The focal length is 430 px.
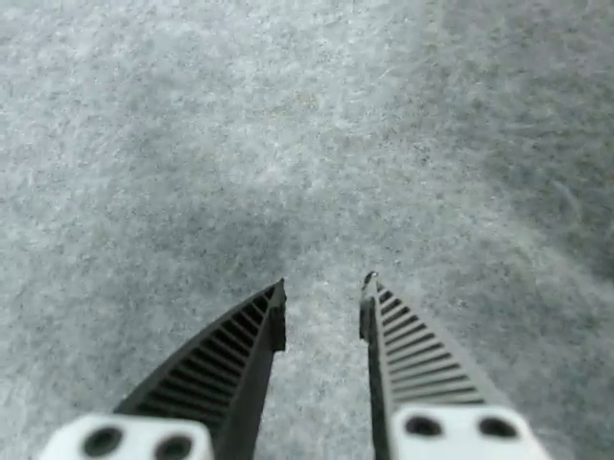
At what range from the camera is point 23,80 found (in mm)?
259

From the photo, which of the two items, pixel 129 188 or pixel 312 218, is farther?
pixel 129 188

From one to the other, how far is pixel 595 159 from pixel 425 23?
0.10 meters

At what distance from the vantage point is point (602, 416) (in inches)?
6.36

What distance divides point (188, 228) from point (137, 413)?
0.459ft

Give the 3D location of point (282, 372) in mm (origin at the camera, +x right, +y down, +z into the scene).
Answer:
(-10, 62, 189)

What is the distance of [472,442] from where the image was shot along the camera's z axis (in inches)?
2.77

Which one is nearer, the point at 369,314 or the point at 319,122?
the point at 369,314

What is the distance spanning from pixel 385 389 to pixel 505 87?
0.544ft

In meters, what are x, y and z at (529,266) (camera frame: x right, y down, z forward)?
(0.092, 0.015, 0.179)

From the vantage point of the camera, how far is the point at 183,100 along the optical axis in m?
0.23

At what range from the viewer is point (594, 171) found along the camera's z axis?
0.598 ft

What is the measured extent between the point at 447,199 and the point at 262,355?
118 millimetres

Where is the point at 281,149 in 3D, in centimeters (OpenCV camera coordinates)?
(-1.2, -4.0, 21.3)

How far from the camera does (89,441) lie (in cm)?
7.2

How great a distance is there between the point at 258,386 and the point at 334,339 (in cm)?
8.2

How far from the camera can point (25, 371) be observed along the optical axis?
21.5 centimetres

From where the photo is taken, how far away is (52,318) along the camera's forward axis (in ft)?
0.71

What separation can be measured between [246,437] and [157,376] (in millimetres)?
24

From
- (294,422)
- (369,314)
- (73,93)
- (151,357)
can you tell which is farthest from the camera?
(73,93)

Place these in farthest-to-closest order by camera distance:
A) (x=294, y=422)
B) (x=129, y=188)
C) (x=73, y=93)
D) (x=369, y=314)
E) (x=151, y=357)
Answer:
1. (x=73, y=93)
2. (x=129, y=188)
3. (x=151, y=357)
4. (x=294, y=422)
5. (x=369, y=314)

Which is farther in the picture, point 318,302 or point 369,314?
point 318,302

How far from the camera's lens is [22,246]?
232 millimetres
